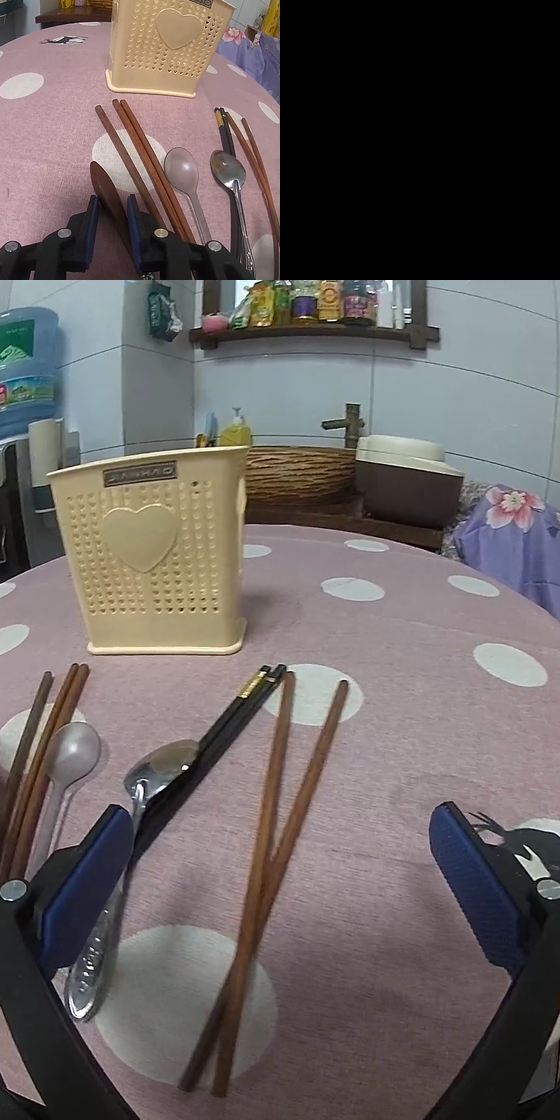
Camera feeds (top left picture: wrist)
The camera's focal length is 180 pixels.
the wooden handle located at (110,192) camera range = 123mm
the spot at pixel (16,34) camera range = 662mm
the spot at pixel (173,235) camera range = 75mm
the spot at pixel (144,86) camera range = 225mm
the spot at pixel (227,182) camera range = 154mm
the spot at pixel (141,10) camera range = 143mm
